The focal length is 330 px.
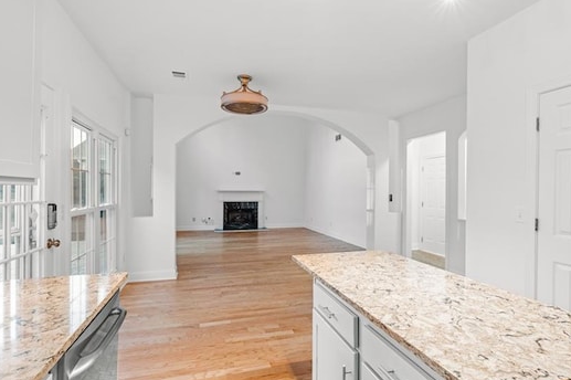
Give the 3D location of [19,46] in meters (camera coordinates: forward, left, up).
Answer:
(1.33, 1.01, 0.54)

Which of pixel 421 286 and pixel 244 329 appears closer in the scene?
pixel 421 286

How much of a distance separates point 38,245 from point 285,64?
261 cm

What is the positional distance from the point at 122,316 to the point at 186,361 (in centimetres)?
132

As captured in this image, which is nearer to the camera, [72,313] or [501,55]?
[72,313]

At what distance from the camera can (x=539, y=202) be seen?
2146mm

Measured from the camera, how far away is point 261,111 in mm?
3917

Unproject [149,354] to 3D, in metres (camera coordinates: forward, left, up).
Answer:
(2.64, 1.06, -1.29)

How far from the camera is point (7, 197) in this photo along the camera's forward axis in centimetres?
194

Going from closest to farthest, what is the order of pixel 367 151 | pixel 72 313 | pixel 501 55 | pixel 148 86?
pixel 72 313 → pixel 501 55 → pixel 148 86 → pixel 367 151

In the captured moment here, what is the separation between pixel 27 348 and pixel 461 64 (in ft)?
12.6

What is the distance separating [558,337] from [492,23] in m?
2.42

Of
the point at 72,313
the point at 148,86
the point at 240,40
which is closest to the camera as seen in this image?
the point at 72,313

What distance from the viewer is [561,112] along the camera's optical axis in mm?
2036

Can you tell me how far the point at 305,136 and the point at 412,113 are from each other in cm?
604

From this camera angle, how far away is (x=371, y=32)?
2.69 metres

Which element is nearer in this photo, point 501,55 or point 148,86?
point 501,55

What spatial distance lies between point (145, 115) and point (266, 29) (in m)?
2.77

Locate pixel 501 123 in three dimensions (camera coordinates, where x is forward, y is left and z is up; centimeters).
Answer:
(242, -163, 50)

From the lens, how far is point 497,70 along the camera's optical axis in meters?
2.47

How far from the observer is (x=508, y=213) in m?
2.34

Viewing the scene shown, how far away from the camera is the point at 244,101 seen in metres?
3.51

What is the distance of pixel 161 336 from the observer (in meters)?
2.95
